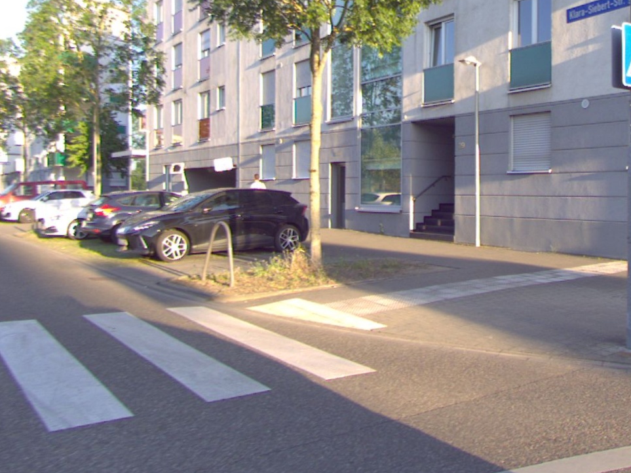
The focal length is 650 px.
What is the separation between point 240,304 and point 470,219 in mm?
8946

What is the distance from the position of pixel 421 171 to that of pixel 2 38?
27.4m

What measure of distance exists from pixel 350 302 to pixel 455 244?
25.1 feet

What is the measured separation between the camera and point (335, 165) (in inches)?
877

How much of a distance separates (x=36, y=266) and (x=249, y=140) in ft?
48.6

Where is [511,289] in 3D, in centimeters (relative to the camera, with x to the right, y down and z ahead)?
(286, 76, 925)

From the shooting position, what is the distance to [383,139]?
21192mm

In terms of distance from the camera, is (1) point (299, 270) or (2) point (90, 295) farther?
(1) point (299, 270)

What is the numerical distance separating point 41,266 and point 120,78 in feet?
40.3

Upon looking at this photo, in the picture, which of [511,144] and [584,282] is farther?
[511,144]

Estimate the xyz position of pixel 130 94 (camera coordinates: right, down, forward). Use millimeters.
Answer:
(-6347, -4790, 23589)

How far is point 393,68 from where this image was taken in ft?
64.0

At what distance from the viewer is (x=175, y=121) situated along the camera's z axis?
3545cm

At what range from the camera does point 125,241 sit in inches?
565

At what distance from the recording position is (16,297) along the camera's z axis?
31.9 feet

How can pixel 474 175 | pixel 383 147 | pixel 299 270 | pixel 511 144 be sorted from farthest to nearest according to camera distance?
1. pixel 383 147
2. pixel 474 175
3. pixel 511 144
4. pixel 299 270

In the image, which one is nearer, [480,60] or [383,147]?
[480,60]

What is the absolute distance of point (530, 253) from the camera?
43.9ft

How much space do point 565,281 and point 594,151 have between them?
4.53 metres

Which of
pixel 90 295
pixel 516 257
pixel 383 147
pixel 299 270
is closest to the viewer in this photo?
pixel 90 295

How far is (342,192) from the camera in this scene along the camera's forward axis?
22.4m

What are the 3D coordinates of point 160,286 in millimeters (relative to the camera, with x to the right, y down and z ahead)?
(-2381, 739, 10732)

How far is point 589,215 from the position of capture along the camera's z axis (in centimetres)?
1330
